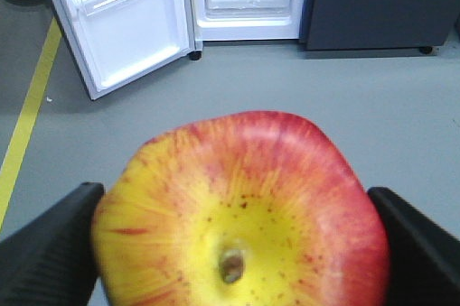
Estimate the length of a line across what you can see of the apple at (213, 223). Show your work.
Actual size ≈ 6.5 cm
Opposite edges: (92, 223), (381, 223)
Apparent size = 381 − 92 = 289 px
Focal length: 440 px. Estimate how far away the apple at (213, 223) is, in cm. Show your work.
Depth = focal length × actual size / apparent size = 440 × 6.5 / 289 = 9.9 cm
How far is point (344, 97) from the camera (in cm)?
144.5
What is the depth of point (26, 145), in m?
1.337
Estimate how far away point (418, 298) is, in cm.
8.8
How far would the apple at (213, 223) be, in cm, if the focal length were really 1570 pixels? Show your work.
Depth = focal length × actual size / apparent size = 1570 × 6.5 / 289 = 35.3 cm
